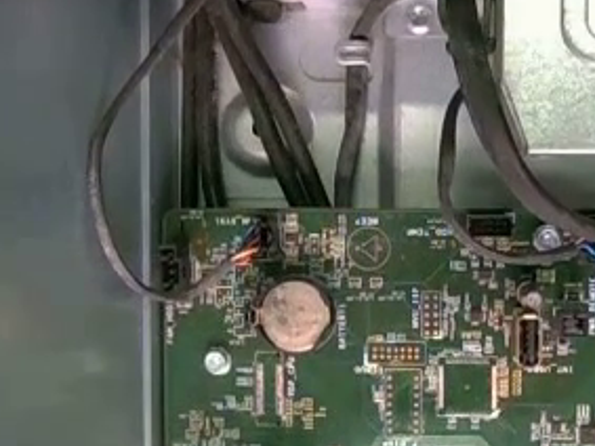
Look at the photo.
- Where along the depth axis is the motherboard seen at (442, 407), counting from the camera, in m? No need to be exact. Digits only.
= 0.23
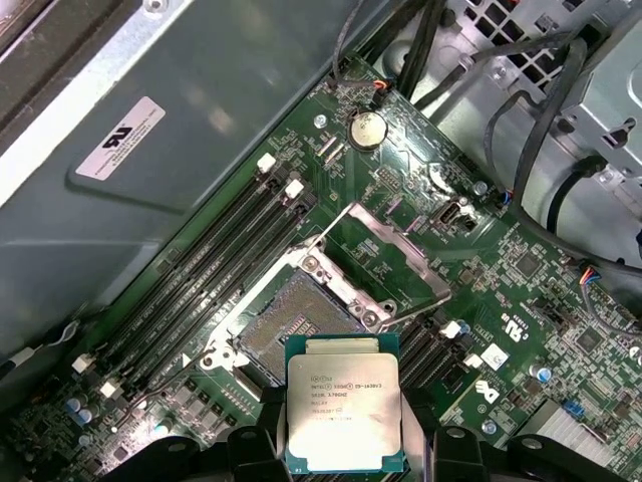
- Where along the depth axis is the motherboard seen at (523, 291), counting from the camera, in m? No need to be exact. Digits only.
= 0.23
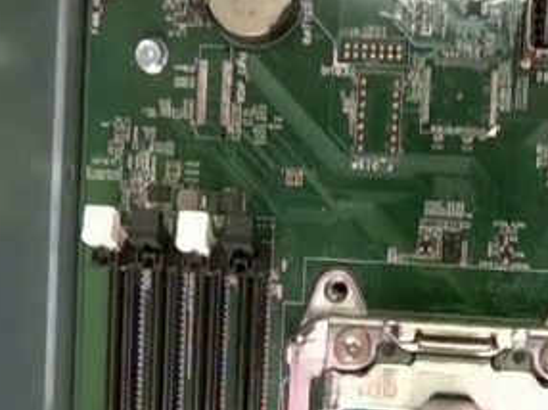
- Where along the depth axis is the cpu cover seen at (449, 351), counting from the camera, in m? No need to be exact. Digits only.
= 0.16
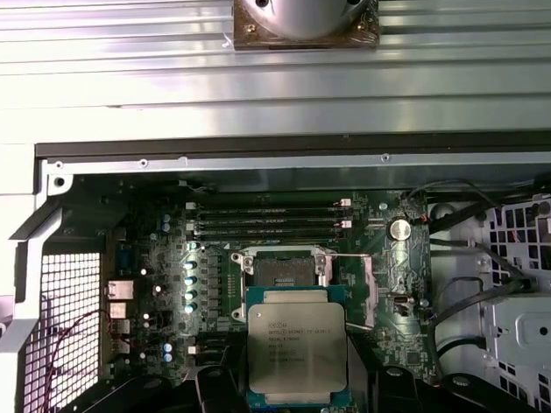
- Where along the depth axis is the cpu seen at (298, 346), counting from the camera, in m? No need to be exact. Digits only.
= 0.15
